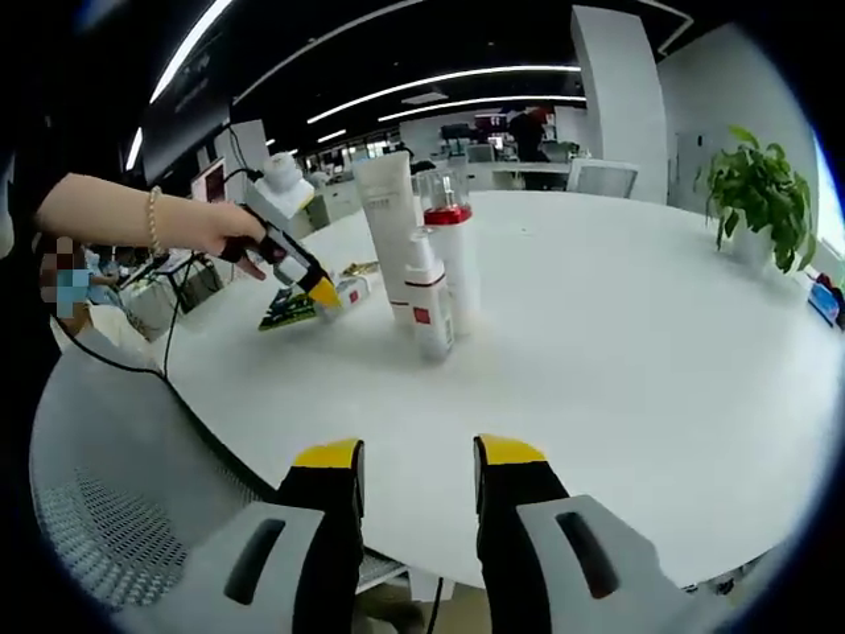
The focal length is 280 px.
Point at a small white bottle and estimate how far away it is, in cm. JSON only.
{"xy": [427, 287], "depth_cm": 22.1}
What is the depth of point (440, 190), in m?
0.223
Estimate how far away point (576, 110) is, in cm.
373.6
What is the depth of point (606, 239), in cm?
46.3
